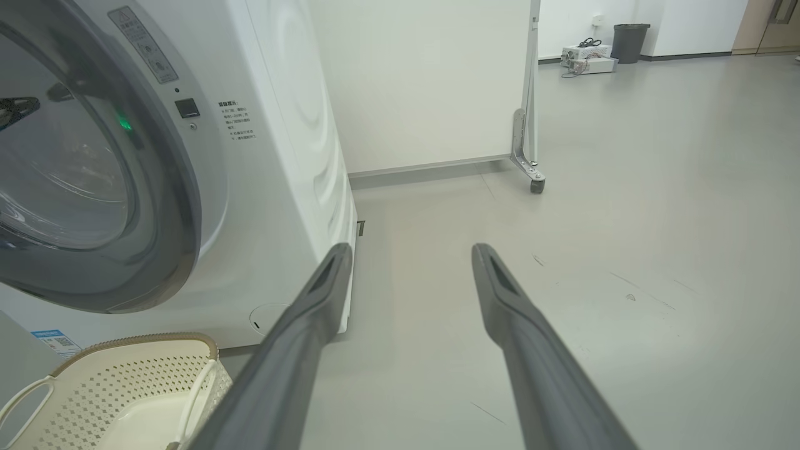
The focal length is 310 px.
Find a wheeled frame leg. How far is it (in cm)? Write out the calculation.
Position in the image: (526, 164)
Endpoints: (513, 121), (535, 193)
Apparent size = √((535 - 513)² + (193 - 121)²) = 75 px
Actual size ≈ 25.7 cm
Distance = focal length × actual size / apparent size = 310 × 25.7 / 75 = 106.2 cm
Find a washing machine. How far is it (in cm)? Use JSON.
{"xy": [179, 207], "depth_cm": 33.8}
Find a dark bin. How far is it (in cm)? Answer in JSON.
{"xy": [629, 32], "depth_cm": 234.3}
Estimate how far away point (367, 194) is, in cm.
113.7
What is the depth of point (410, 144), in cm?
102.2
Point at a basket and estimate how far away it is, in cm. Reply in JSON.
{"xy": [137, 389], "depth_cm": 52.8}
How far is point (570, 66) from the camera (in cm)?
250.0
